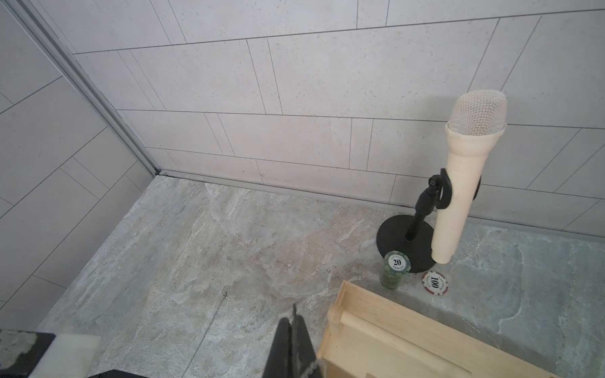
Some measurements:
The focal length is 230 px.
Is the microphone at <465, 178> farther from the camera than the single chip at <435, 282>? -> nope
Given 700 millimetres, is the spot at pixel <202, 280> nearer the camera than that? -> yep
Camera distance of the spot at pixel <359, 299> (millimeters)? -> 418 millimetres
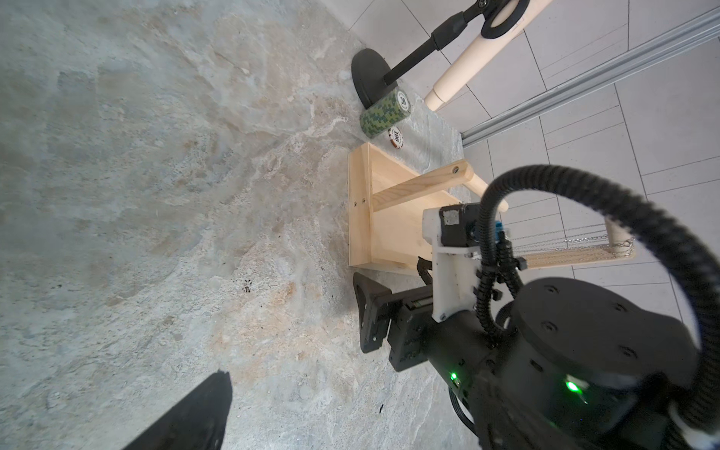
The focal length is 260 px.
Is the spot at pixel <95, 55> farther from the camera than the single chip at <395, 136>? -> nope
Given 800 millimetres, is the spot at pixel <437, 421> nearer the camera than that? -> yep
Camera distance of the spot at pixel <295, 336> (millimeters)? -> 248 millimetres
